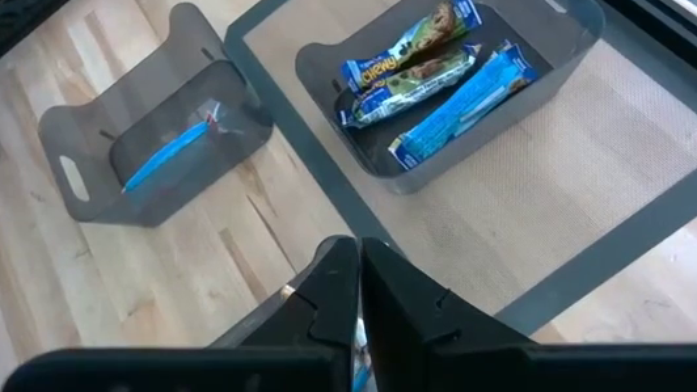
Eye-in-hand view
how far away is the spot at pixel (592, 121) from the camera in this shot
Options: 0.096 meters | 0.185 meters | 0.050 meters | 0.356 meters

0.356 meters

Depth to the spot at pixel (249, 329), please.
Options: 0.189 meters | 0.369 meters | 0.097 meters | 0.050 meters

0.369 meters

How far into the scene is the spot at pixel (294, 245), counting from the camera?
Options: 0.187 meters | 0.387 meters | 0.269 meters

0.387 meters

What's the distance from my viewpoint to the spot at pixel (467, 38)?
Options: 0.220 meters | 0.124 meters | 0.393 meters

0.393 meters

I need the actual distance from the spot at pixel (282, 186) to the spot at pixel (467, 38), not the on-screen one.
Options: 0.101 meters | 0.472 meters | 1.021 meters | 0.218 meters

0.218 meters

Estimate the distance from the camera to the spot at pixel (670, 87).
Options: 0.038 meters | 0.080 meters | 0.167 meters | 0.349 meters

0.349 meters

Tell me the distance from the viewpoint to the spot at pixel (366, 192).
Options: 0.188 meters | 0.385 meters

0.385 meters

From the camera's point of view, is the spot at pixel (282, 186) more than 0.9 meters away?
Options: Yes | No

No

